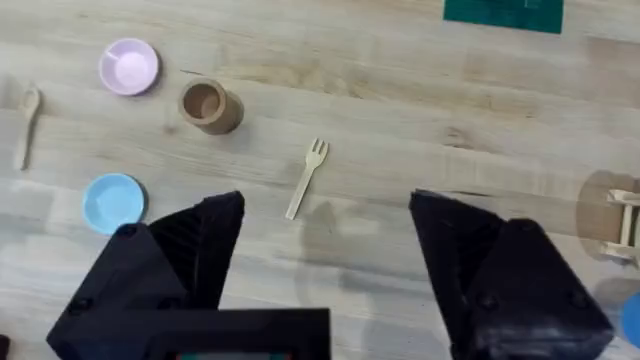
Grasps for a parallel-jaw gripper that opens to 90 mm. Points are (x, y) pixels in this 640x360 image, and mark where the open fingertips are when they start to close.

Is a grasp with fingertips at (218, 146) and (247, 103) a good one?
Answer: No

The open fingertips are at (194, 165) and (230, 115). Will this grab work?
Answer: No

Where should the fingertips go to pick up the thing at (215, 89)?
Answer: [[189, 132], [232, 86]]

